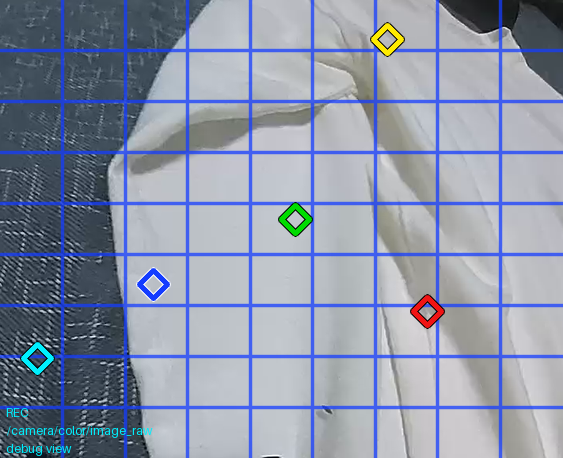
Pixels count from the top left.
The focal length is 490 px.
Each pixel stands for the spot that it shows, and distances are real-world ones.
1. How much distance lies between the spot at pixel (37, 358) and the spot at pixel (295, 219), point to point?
~4.0 inches
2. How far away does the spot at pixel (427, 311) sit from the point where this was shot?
~6.8 inches
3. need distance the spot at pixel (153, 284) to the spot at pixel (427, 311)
~3.9 inches
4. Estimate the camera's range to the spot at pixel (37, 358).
~4.5 inches
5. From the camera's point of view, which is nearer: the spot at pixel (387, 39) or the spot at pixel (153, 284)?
the spot at pixel (153, 284)
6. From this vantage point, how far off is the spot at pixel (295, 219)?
~7.0 inches
